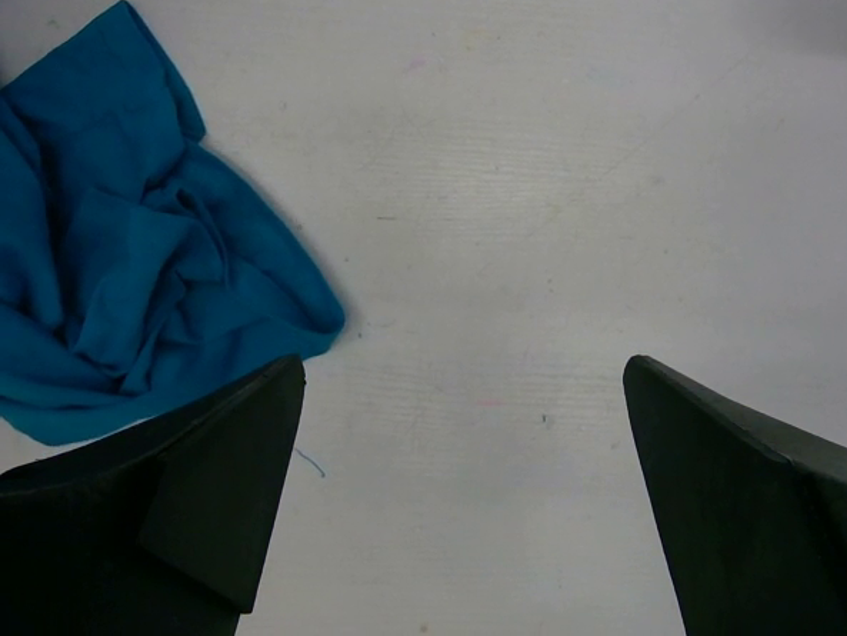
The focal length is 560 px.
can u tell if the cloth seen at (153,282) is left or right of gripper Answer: left
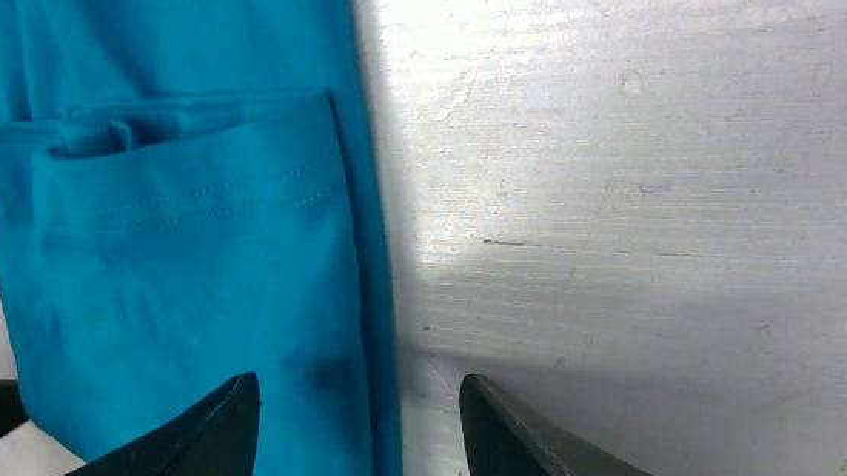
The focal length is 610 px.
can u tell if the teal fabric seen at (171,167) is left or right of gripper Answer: left
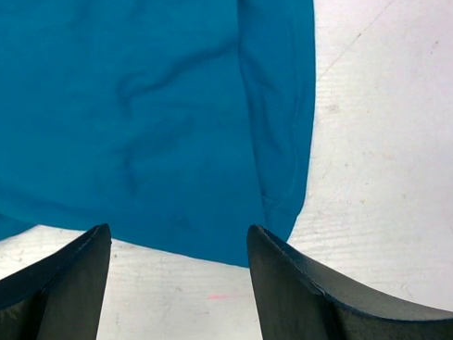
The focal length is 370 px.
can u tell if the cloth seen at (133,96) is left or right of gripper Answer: left
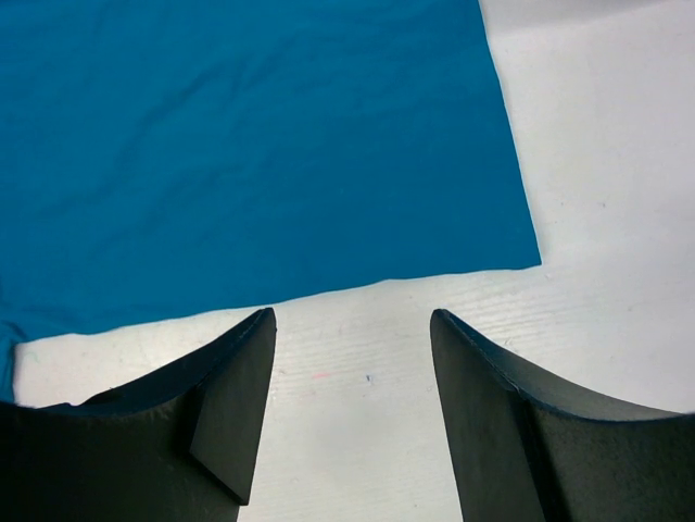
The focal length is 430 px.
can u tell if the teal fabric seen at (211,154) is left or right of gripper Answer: left
